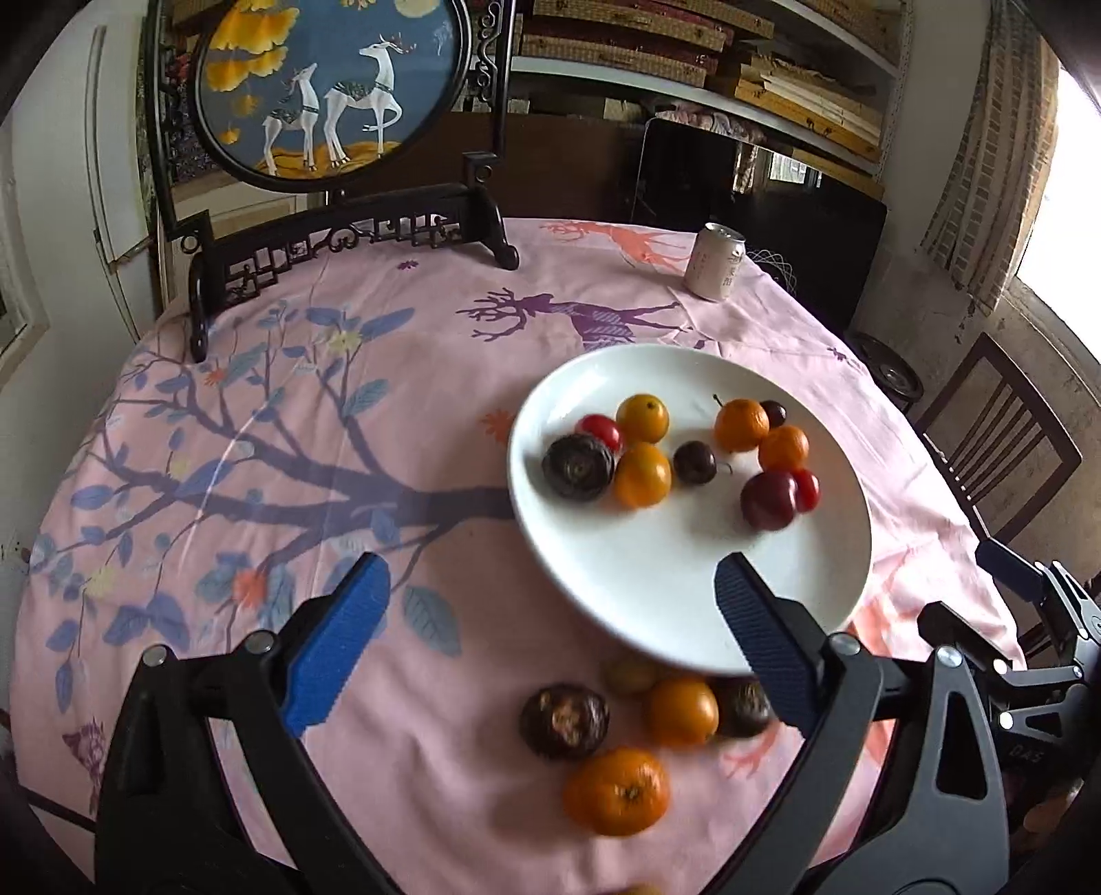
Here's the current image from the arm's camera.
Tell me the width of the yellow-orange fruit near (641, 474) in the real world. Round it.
Roughly 3 centimeters.
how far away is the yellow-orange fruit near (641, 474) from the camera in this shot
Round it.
Roughly 23 centimeters.
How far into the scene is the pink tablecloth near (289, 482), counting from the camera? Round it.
Roughly 24 centimeters.
